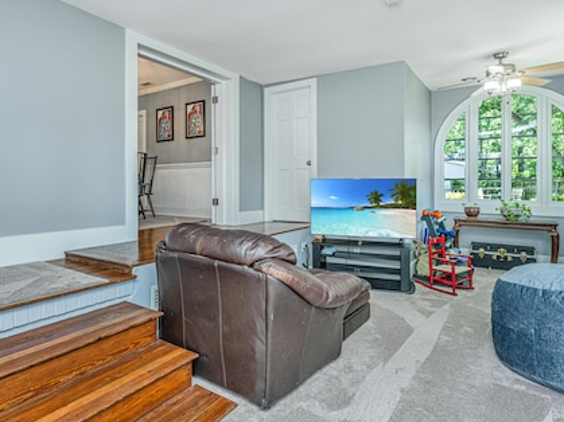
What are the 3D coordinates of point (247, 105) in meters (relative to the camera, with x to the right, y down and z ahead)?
(-0.49, -1.44, 4.93)

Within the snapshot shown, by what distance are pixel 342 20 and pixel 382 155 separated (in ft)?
5.69

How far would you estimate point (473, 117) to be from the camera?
555cm

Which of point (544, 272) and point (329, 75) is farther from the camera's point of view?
point (329, 75)

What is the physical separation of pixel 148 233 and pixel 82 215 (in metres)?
1.02

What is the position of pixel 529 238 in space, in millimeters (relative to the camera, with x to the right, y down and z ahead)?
(3428, 378, 5293)

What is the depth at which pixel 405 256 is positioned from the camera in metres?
3.78

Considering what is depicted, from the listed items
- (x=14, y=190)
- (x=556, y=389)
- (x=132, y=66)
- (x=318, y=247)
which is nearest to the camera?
(x=556, y=389)

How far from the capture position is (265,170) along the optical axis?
17.3 feet

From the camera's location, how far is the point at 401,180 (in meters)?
3.81

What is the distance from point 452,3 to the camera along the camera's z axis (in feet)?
9.74

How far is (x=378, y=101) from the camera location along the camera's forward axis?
14.7ft

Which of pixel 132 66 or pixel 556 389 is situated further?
pixel 132 66

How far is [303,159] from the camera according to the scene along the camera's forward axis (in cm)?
505

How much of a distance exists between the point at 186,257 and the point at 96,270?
0.98 meters

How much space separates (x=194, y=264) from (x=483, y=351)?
6.56 ft

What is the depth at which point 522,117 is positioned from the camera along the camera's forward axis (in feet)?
17.4

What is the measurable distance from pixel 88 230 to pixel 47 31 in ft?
5.32

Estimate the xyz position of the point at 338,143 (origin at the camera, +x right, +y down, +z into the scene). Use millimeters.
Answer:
(717, -881, 4746)

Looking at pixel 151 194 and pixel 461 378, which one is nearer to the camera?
pixel 461 378

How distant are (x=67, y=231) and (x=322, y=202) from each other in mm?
2551

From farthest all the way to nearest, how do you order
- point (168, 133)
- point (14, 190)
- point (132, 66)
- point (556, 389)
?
point (168, 133), point (132, 66), point (14, 190), point (556, 389)

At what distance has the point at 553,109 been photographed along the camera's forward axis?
5.14 metres
